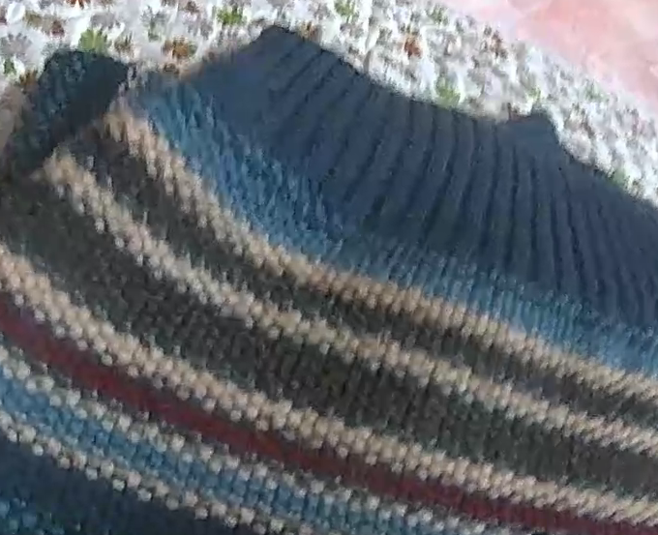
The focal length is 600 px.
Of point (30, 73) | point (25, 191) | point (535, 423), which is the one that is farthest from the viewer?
point (30, 73)

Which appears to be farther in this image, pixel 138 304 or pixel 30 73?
pixel 30 73

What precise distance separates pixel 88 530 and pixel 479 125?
199 millimetres

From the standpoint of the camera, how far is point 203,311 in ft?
0.480

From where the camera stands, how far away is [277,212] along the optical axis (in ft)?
0.540

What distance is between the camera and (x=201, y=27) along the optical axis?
235 millimetres

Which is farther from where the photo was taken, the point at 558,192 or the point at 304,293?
the point at 558,192

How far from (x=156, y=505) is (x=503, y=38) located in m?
0.304

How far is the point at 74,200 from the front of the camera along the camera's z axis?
0.134 meters

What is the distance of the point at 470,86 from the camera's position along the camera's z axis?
27.3cm

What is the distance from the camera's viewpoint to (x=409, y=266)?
17.1 centimetres

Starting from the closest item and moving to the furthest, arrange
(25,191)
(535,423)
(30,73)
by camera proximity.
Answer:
1. (25,191)
2. (535,423)
3. (30,73)

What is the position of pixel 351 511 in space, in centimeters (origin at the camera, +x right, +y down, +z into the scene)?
(0.5, 5.6, 13.1)

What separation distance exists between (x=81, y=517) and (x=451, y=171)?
0.503 feet

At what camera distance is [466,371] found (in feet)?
0.516

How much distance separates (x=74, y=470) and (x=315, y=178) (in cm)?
10.4

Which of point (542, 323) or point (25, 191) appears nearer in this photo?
point (25, 191)

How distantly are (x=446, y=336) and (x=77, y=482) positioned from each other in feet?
0.335

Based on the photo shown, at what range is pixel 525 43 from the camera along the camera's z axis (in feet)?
1.068

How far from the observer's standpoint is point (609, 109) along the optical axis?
0.324 metres

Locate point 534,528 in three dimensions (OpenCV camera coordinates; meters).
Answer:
(0.055, 0.067, 0.140)

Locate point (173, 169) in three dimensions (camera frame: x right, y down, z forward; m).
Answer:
(-0.039, -0.026, 0.149)

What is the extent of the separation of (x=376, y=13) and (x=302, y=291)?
0.610 ft
